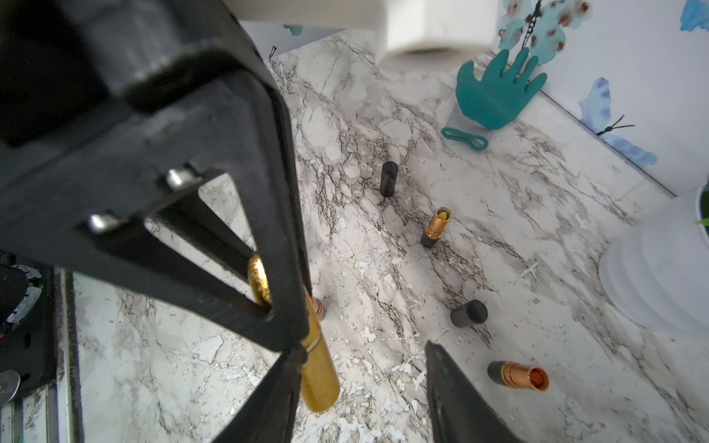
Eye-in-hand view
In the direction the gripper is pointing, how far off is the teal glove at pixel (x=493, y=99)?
36.9 cm
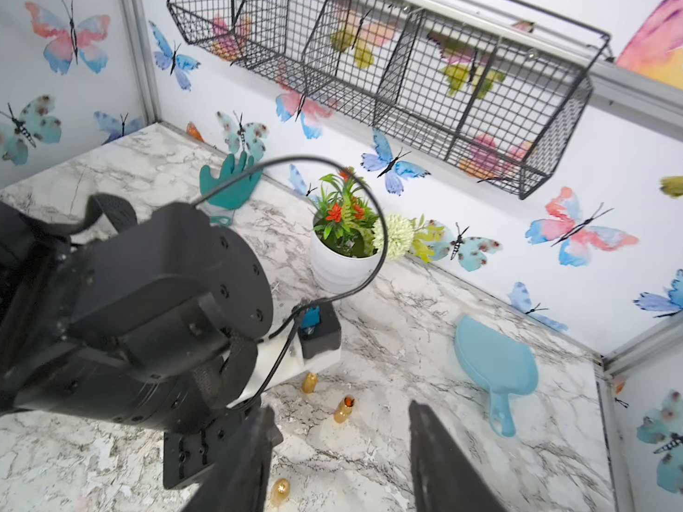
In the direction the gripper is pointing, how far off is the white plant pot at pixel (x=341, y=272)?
36.9 cm
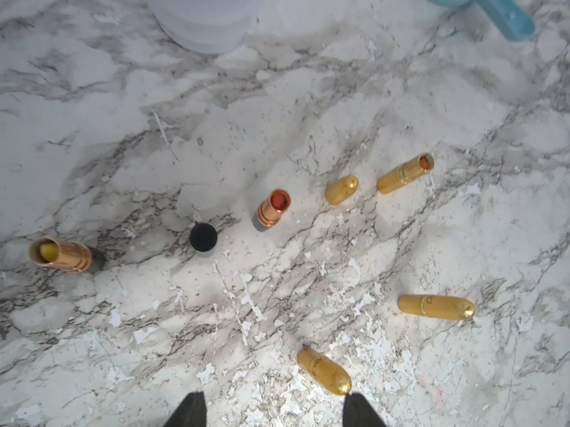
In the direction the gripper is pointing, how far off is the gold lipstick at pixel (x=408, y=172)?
18.3 cm
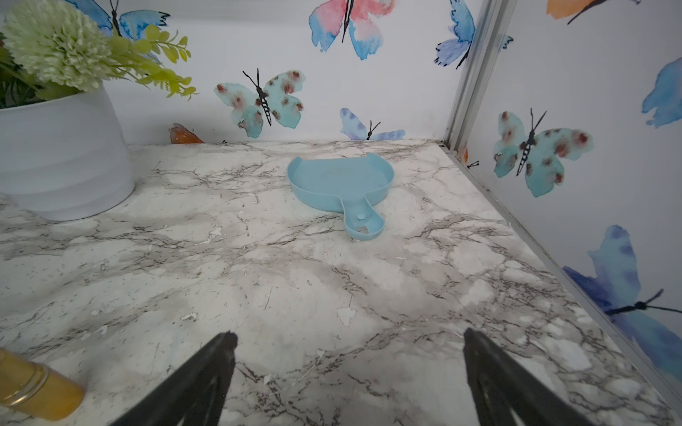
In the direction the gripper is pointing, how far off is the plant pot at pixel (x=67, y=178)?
15.6 cm
